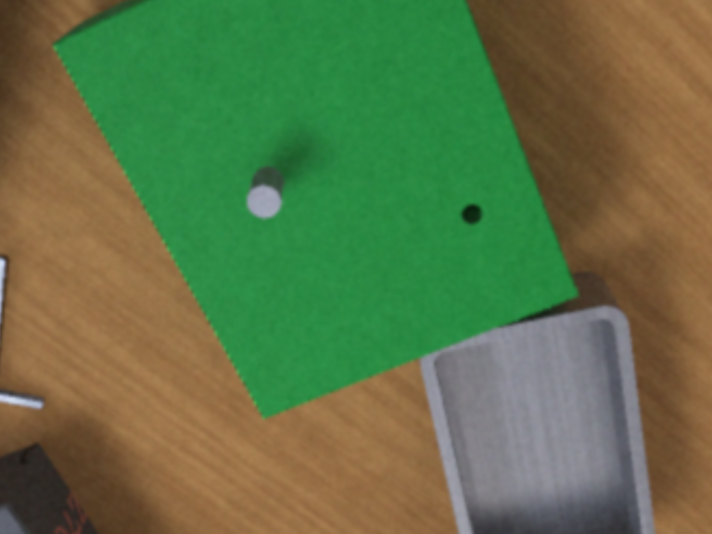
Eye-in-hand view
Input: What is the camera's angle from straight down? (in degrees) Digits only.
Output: 23
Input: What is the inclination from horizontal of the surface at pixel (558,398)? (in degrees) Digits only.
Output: 0
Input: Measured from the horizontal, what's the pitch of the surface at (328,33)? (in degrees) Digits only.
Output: 0
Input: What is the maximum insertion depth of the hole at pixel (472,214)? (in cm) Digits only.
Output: 1
